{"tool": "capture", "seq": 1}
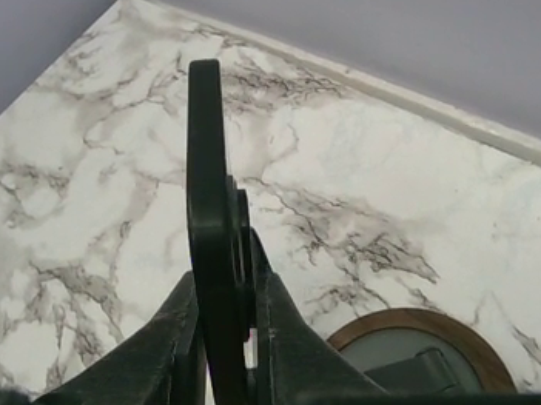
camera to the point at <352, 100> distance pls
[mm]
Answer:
360
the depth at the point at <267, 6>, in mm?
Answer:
407
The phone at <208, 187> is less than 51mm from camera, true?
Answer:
no
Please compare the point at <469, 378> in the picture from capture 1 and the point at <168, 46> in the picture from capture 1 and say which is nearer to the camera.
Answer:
point at <469, 378> in the picture from capture 1
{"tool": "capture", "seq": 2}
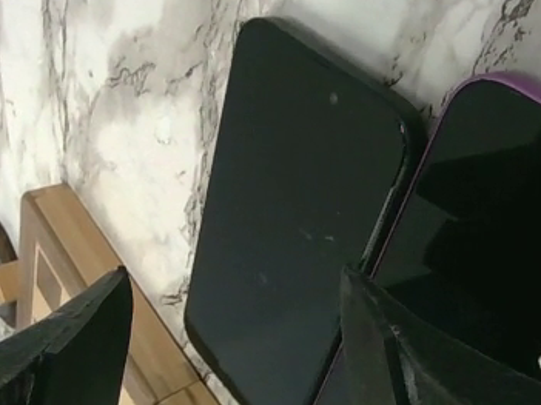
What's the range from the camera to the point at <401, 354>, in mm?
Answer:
92
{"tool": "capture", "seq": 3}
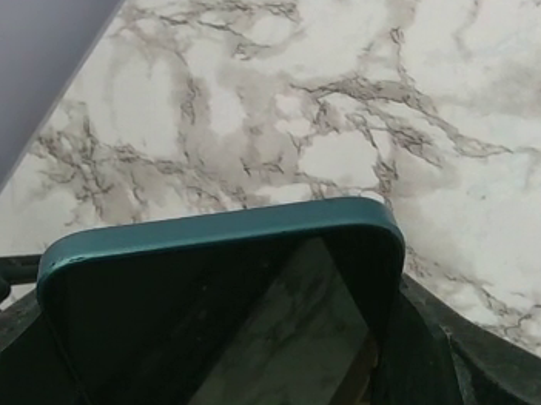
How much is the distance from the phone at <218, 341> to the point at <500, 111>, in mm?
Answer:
299
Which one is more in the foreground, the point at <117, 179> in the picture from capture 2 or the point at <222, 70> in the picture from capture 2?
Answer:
point at <222, 70> in the picture from capture 2
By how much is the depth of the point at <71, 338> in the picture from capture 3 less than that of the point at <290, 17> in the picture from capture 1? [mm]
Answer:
276
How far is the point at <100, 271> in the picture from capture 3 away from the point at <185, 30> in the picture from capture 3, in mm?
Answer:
423
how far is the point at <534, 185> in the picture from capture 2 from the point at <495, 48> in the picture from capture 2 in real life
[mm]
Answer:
33
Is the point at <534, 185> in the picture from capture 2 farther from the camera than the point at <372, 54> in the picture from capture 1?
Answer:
no
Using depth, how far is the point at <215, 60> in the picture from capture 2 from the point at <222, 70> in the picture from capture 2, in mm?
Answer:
5
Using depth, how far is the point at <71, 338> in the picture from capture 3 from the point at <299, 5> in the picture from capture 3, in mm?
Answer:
387
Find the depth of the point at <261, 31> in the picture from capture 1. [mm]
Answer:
442
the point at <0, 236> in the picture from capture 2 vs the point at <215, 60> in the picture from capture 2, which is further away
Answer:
point at <0, 236> in the picture from capture 2
